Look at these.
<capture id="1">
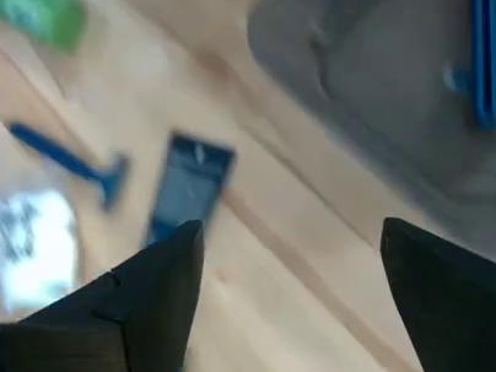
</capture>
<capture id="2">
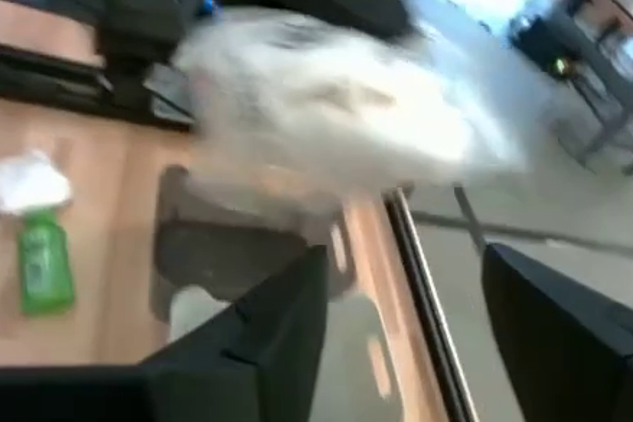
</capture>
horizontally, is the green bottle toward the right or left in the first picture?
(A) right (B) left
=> B
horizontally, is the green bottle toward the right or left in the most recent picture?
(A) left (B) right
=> A
